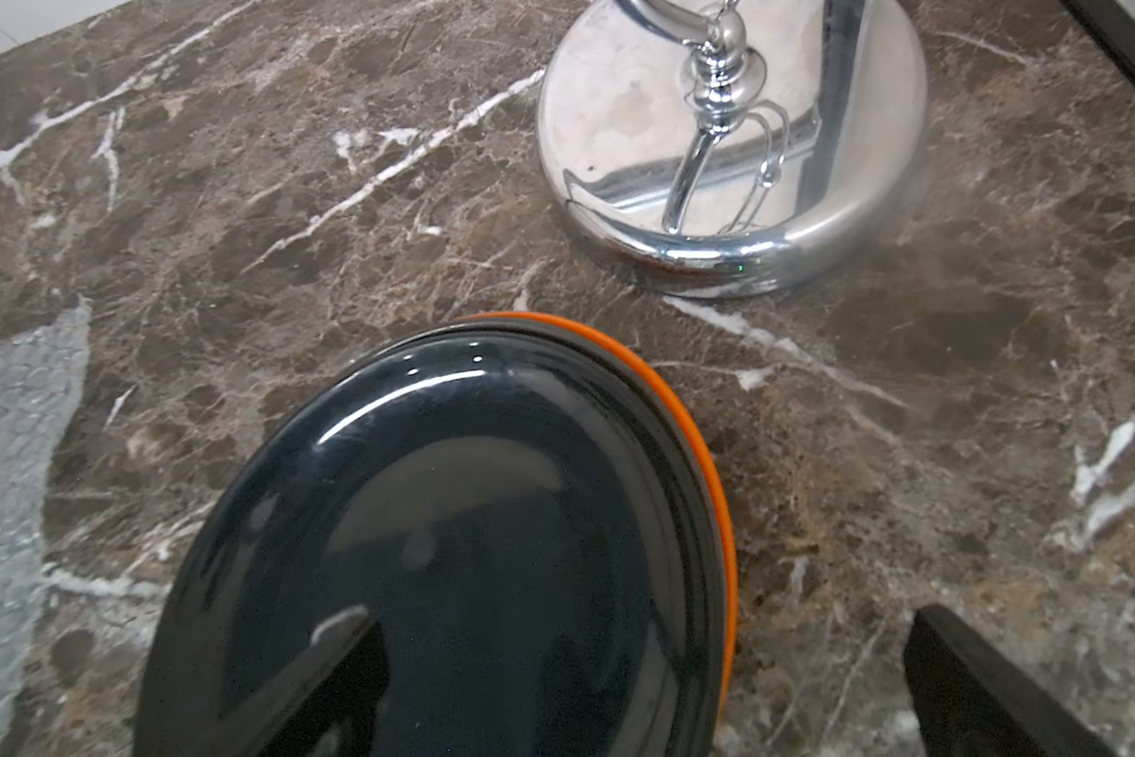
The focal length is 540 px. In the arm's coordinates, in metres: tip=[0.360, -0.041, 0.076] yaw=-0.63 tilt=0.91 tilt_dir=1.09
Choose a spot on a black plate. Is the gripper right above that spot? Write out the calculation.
Black plate: at (483, 494)
Where the gripper would land: (679, 629)
Error right in the picture ≈ -0.060 m
Error up in the picture ≈ 0.033 m
Picture right, in the arm's axes = (cos(yaw), sin(yaw)) = (cos(-0.63), sin(-0.63)) = (0.808, -0.589)
Picture up, in the arm's axes = (-sin(yaw), cos(yaw)) = (0.589, 0.808)
Move = error right × picture right + error up × picture up = -0.060 × (0.808, -0.589) + 0.033 × (0.589, 0.808) = (-0.029, 0.062) m
Goal = tip + move = (0.360, -0.041) + (-0.029, 0.062) = (0.331, 0.021) m
Distance to move = √((-0.029)² + 0.062²) = 0.068 m
Lined up (within 0.02 m)? 0.068 ≥ 0.02, so no
